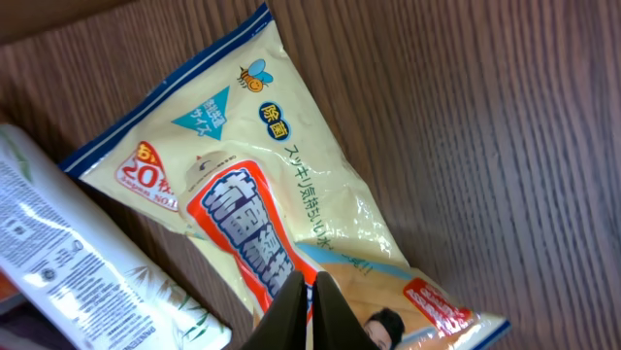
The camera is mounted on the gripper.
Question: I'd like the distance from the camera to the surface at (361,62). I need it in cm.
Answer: 18.6 cm

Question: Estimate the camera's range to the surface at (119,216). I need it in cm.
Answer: 21.0 cm

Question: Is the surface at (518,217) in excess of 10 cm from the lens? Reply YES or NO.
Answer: YES

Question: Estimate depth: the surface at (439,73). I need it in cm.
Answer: 18.3 cm

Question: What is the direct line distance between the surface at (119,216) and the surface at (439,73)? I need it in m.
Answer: 0.222 m

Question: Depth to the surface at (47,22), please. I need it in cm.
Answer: 19.4 cm

